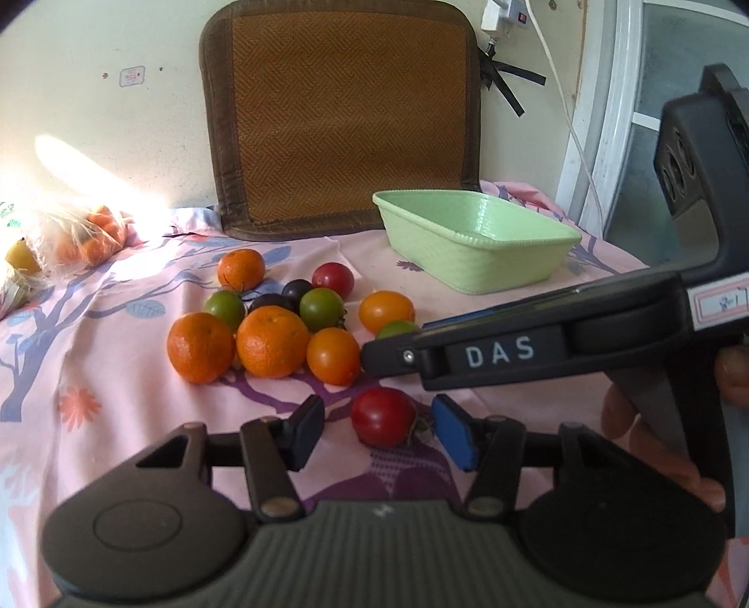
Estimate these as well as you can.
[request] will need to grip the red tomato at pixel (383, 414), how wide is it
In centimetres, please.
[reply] 2.8 cm
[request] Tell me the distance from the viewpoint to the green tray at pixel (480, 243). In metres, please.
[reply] 0.234 m
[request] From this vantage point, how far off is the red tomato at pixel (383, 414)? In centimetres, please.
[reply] 14.5 cm
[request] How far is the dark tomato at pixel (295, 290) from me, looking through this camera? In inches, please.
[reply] 8.9 in
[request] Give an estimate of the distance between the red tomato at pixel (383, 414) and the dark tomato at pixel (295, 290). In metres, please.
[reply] 0.117 m
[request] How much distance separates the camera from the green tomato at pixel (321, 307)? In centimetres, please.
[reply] 21.1 cm
